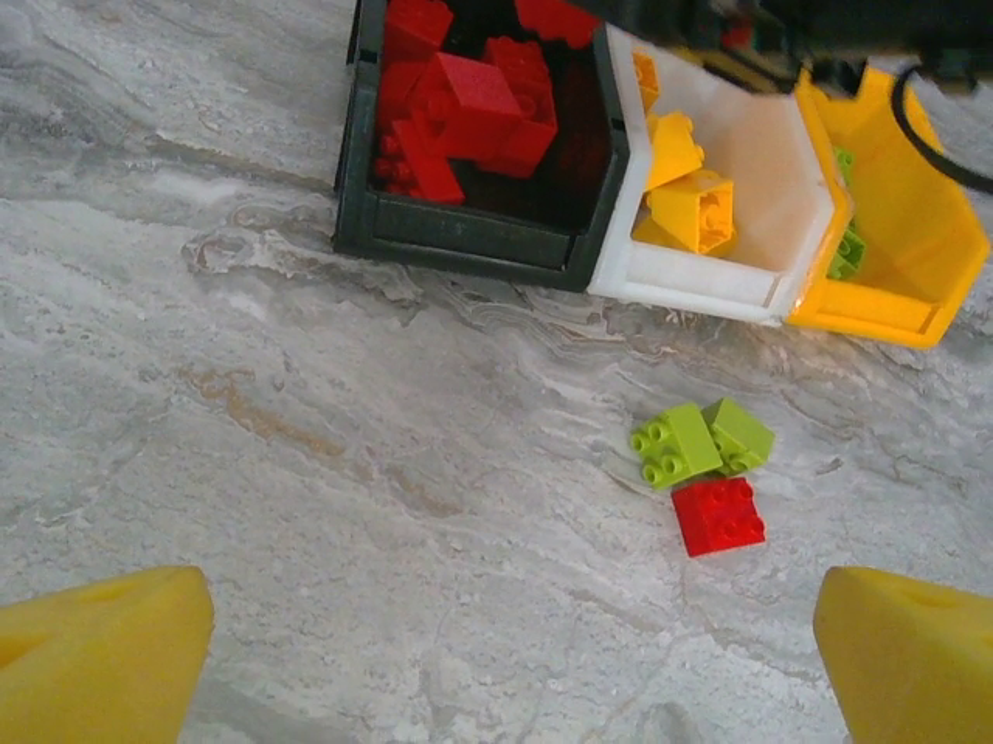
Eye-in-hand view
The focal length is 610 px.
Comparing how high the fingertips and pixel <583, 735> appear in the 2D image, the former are higher.
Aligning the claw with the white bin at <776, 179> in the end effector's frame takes 148 millimeters right and 24 millimeters up.
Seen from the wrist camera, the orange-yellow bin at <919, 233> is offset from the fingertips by 259 millimeters right.
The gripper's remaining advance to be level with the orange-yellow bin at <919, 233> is 318 millimeters.
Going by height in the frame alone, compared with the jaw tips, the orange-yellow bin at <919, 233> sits higher.
